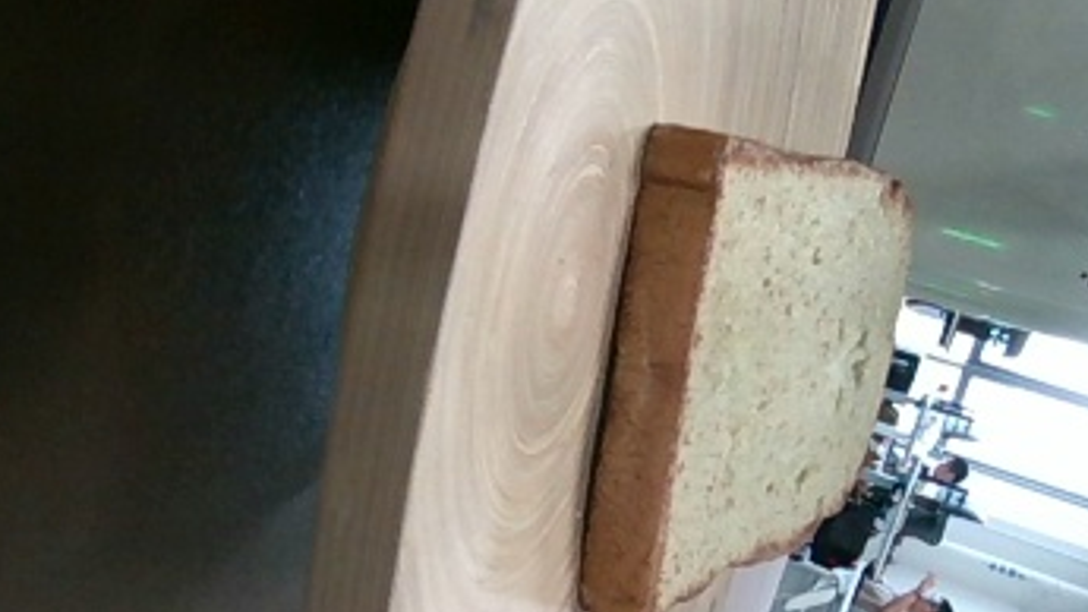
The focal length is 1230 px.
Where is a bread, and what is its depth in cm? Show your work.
Location: (767, 263)
Edges: (708, 586), (786, 154)
Apparent size = √((786 − 708)² + (586 − 154)²) = 439 px
True size ≈ 8.2 cm
Distance = focal length × true size ÷ apparent size = 1230 × 8.2 ÷ 439 = 23.0 cm
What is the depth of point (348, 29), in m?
0.192
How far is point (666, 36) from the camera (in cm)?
18.6
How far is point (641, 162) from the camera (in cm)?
19.0
